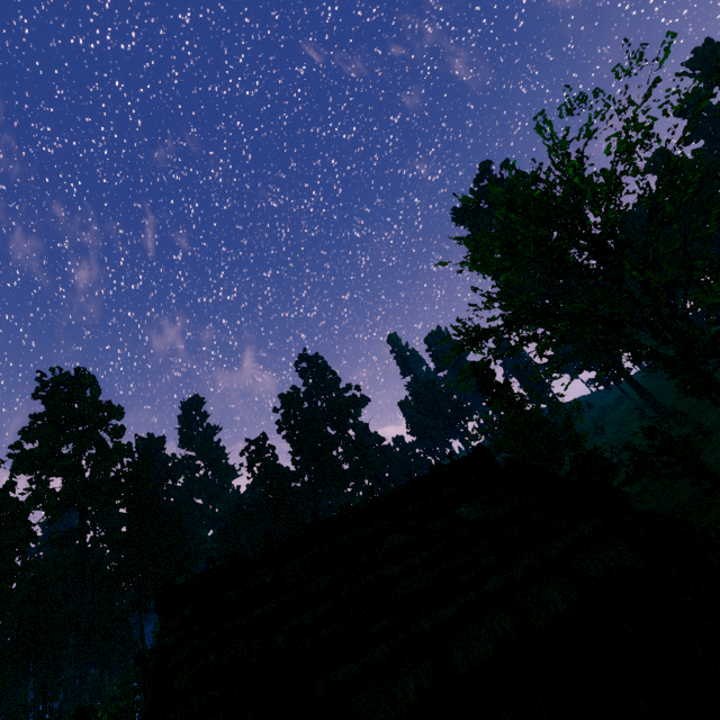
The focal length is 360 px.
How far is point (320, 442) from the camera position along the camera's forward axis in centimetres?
6912

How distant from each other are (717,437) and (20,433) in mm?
97957

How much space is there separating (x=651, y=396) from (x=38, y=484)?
9514 centimetres

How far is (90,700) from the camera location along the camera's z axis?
66562 mm

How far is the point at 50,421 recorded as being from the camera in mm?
54562

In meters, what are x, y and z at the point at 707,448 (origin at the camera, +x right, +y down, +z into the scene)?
(43.62, 11.10, 45.25)

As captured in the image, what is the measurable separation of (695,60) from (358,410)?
106 meters

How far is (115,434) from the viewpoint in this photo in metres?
56.9

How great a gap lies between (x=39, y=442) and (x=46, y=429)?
204 centimetres

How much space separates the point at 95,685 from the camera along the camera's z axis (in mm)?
67750

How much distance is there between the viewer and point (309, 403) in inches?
3024

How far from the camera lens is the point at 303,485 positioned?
6925 centimetres

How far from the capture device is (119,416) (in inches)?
2435

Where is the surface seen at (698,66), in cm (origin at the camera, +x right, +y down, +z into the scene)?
(7348, -6370, 7825)

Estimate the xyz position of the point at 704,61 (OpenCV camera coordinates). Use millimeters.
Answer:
(74650, -64664, 77938)

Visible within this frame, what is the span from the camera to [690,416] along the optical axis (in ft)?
192
